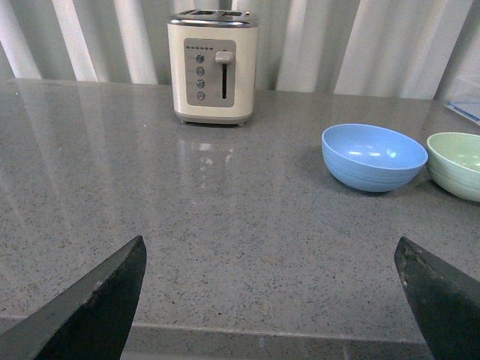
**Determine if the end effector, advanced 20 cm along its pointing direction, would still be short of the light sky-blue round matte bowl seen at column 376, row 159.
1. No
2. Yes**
2. Yes

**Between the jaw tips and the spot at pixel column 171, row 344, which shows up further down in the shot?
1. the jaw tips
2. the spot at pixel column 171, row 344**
2. the spot at pixel column 171, row 344

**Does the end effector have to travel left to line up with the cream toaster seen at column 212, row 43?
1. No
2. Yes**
2. Yes

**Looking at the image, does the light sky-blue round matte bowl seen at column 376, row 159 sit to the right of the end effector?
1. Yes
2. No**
1. Yes

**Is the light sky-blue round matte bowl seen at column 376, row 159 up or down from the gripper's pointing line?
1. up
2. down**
2. down

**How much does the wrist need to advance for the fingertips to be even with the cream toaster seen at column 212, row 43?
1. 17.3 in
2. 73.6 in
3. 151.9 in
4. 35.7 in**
1. 17.3 in

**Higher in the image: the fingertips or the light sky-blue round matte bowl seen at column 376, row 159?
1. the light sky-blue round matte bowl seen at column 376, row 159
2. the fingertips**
1. the light sky-blue round matte bowl seen at column 376, row 159

